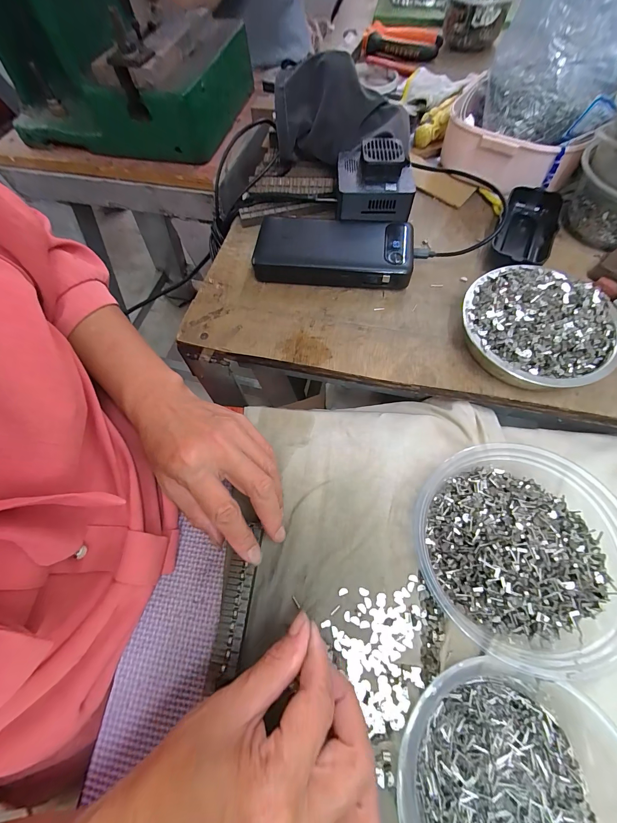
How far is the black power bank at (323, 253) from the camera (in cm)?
32.4
